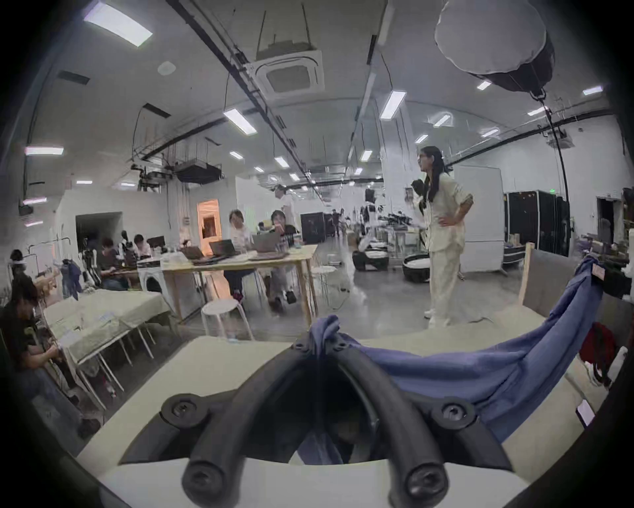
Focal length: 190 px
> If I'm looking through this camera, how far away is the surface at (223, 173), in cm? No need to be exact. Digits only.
616
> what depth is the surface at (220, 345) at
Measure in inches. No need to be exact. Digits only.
32
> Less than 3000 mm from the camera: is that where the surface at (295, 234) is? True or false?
true
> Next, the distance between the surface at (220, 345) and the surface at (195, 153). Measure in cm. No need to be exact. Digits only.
703
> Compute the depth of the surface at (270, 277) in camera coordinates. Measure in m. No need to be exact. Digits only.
2.25
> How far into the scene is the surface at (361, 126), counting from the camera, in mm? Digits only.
5342
